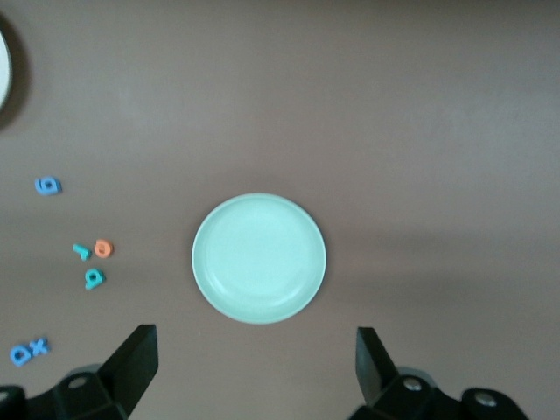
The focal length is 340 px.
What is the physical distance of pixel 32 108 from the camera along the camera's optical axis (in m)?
0.501

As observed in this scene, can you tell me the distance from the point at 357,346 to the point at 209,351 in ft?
1.536

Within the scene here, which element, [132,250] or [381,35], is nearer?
[381,35]

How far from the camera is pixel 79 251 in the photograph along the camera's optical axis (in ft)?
1.721

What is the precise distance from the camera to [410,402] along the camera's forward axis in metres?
0.096

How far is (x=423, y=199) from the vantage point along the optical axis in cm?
51.2

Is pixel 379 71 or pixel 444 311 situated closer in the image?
pixel 379 71

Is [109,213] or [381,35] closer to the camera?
[381,35]

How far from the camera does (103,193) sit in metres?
0.518

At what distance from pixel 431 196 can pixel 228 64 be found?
0.359 meters

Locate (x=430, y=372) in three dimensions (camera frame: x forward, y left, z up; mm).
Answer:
(552, -245, -265)

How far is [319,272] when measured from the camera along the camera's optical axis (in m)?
0.511

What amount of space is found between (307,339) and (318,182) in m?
0.254

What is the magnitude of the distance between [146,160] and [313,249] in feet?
0.939

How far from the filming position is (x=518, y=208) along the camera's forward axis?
51.2 centimetres

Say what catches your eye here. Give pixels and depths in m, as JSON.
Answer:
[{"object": "green plate", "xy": [258, 257], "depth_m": 0.523}]

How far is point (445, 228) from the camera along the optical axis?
1.699 feet

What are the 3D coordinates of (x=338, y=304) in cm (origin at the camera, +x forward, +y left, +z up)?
(53.8, -8.9, -14.9)
